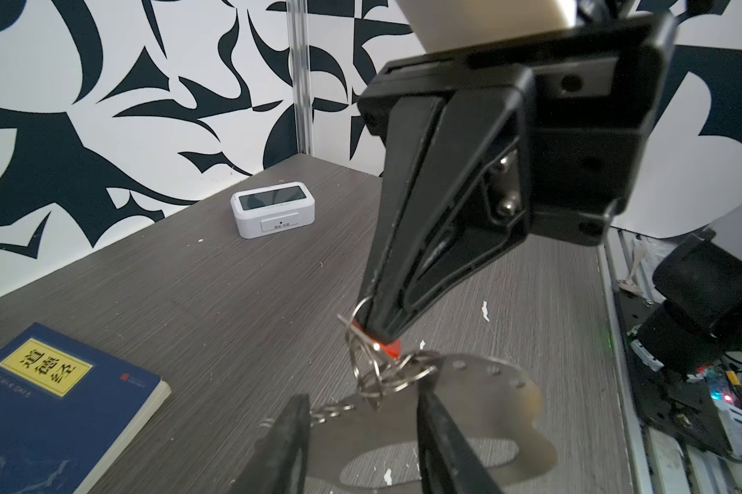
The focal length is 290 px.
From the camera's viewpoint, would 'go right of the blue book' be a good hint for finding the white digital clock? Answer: yes
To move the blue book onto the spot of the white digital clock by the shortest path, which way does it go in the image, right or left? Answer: right
